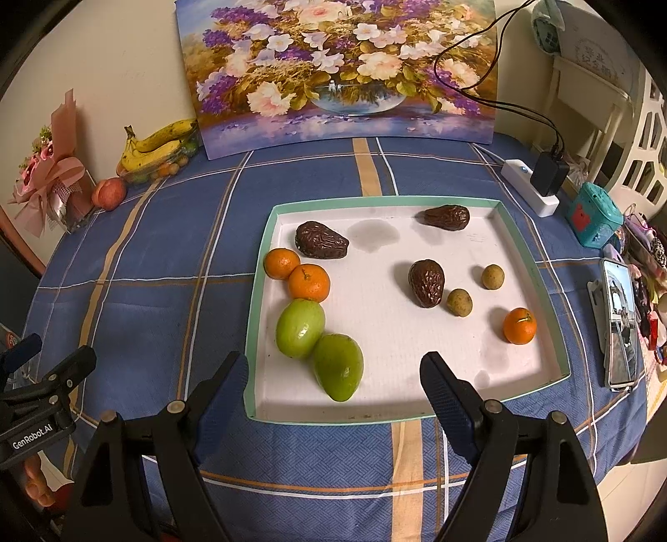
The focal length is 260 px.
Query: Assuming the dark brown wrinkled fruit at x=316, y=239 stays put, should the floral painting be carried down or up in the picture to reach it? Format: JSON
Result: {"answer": "down"}
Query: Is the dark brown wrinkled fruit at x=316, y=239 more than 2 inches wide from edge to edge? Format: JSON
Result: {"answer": false}
